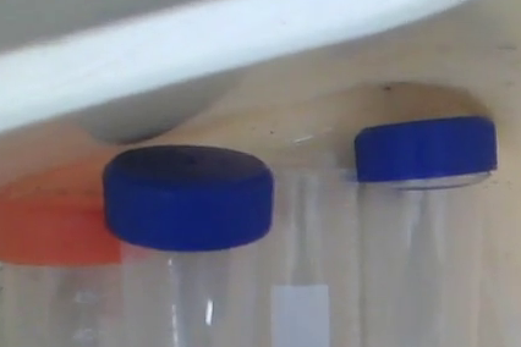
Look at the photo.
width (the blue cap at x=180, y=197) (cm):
3.2
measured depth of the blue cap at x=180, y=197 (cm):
11.2
